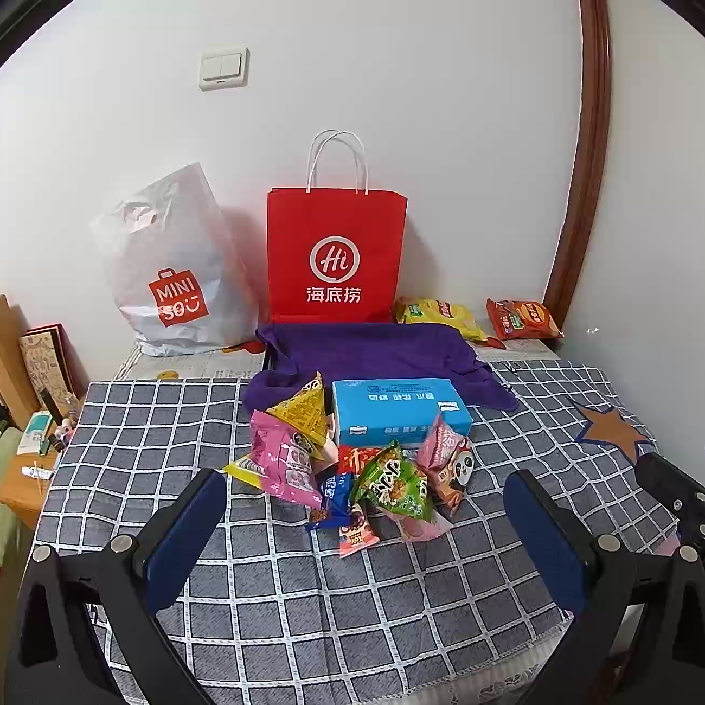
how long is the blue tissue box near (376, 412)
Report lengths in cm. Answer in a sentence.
From one end to the other, the blue tissue box near (376, 412) is roughly 15.6 centimetres.

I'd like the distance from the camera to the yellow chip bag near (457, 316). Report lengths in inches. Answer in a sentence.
Along the camera's viewing axis, the yellow chip bag near (457, 316) is 26.8 inches out.

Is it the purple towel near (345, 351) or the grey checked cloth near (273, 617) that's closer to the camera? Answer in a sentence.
Looking at the purple towel near (345, 351) and the grey checked cloth near (273, 617), what sits nearer the lens is the grey checked cloth.

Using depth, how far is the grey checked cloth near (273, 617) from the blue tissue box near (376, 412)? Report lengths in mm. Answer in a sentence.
From the grey checked cloth near (273, 617) to the blue tissue box near (376, 412) it is 236 millimetres.

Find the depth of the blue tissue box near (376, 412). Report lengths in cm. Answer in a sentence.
Relative to the camera, the blue tissue box near (376, 412) sits at a depth of 36.6 centimetres.

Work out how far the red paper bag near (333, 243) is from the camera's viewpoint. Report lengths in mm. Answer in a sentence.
Looking through the camera, the red paper bag near (333, 243) is about 524 millimetres away.

